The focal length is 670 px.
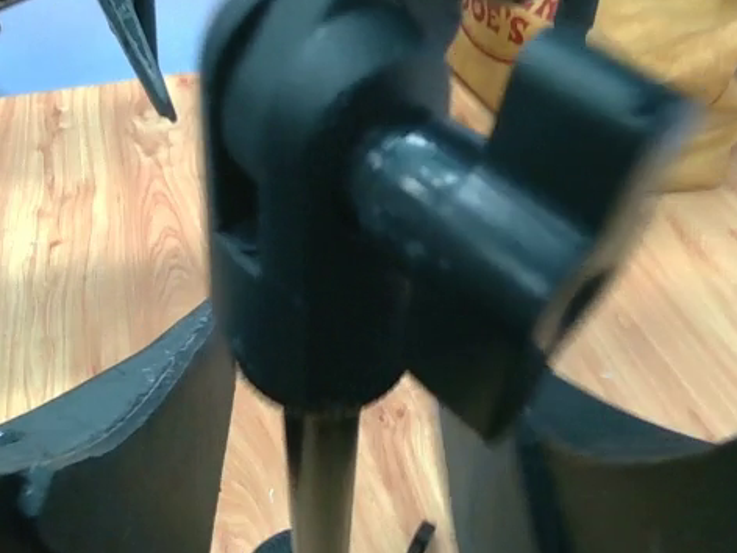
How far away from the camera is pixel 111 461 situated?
65mm

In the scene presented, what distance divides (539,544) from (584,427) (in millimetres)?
16

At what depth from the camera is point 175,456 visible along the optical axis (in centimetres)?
8.8

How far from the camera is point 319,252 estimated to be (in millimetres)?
68

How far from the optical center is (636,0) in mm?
560

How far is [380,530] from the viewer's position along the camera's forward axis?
0.342 metres

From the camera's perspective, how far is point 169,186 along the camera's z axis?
51.6cm

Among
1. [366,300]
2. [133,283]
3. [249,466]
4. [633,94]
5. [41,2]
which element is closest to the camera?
[633,94]

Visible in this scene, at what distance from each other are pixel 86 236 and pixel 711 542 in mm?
488

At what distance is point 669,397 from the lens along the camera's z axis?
1.327ft

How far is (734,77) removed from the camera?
0.500m

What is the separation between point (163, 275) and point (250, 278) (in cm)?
39.9

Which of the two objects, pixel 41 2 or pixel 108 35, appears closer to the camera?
pixel 41 2

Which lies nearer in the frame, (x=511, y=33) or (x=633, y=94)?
(x=633, y=94)

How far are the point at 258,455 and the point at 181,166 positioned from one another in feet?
0.878

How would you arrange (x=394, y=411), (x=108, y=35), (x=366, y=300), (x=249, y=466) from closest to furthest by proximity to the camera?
(x=366, y=300) < (x=249, y=466) < (x=394, y=411) < (x=108, y=35)

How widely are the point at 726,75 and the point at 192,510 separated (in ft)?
1.596

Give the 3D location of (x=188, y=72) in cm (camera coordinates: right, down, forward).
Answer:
(-18.7, -21.1, 67.4)

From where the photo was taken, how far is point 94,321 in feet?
1.384

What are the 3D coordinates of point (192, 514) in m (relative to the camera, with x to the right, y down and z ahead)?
(-0.026, 0.036, 0.101)

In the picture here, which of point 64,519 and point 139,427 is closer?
point 64,519

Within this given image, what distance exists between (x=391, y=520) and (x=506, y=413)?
30.2 cm

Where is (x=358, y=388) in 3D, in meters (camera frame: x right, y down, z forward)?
(-0.001, 0.013, 0.080)
